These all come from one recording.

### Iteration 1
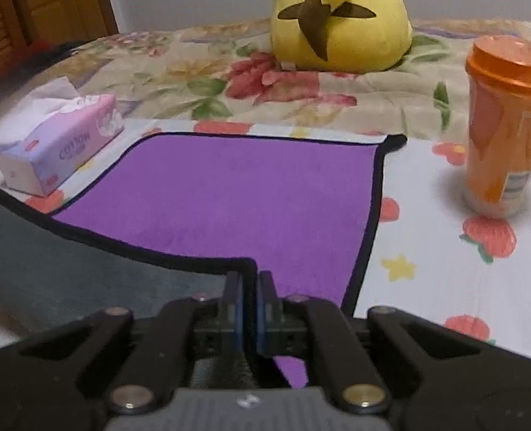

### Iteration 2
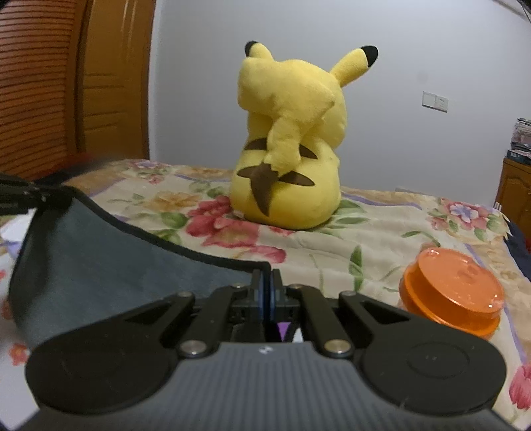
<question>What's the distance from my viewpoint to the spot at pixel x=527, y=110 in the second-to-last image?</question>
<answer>Looks like 216 millimetres.</answer>
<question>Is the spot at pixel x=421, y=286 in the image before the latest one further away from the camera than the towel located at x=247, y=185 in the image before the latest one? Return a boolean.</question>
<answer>False</answer>
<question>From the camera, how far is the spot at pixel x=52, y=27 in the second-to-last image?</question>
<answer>Maybe 1430 millimetres.</answer>
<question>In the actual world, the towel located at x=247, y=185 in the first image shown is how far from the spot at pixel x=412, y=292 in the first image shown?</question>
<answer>They're about 178 millimetres apart.</answer>
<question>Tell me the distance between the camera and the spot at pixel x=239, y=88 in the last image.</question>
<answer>Somewhere near 433 millimetres.</answer>
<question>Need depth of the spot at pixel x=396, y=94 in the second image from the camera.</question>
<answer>Its depth is about 1125 millimetres.</answer>
